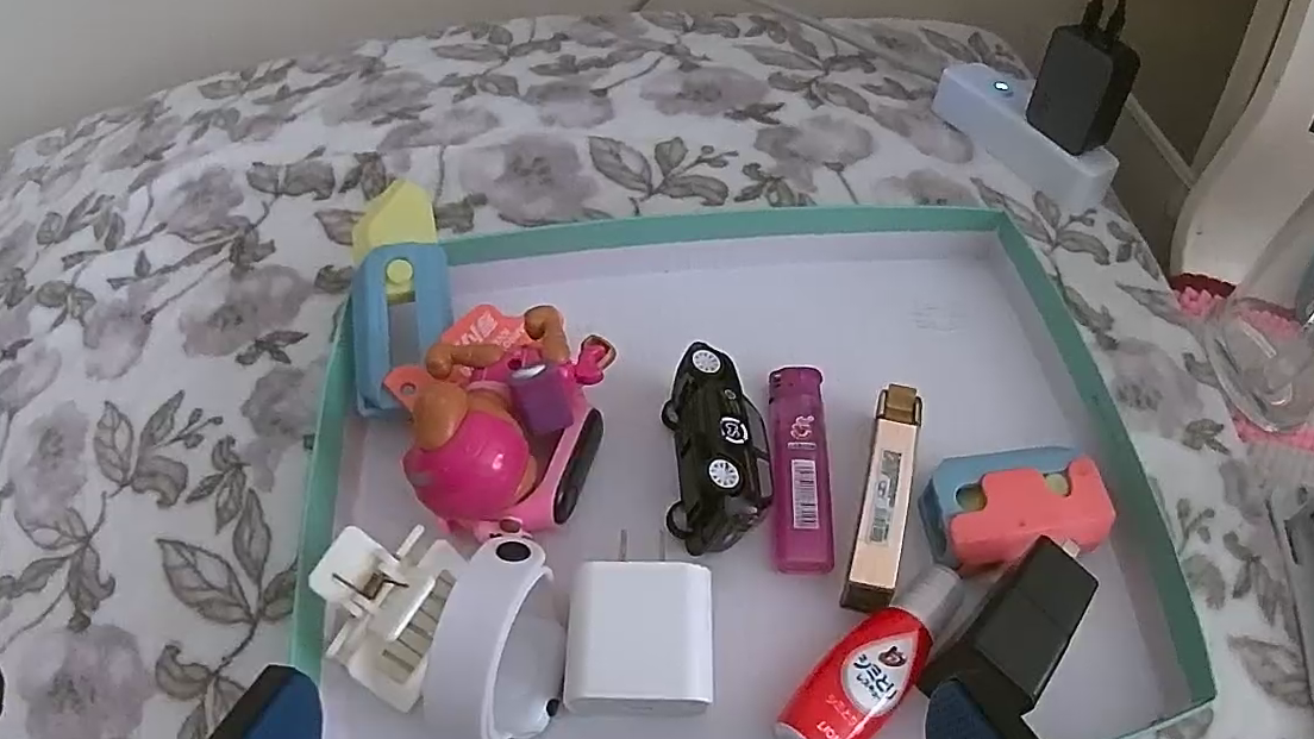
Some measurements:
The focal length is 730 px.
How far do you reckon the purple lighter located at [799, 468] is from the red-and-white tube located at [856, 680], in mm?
78 mm
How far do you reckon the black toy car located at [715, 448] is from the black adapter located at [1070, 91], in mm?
291 mm
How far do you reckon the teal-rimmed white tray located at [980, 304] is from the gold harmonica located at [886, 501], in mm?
134 mm
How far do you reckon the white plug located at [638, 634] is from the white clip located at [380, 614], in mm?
73 mm
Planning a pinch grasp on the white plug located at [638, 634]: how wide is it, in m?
0.042 m
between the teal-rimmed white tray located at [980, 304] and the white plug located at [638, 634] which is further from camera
The teal-rimmed white tray
